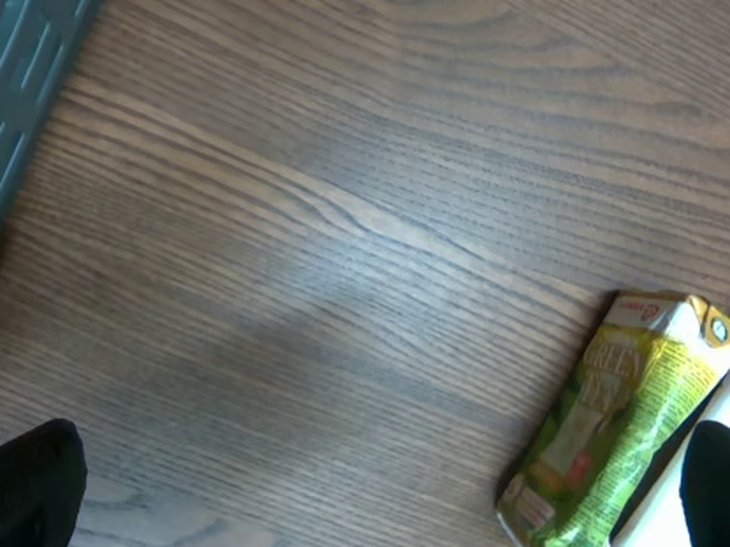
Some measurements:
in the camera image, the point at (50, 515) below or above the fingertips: Below.
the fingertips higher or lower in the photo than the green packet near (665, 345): Lower.
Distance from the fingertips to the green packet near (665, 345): 19.4 cm.
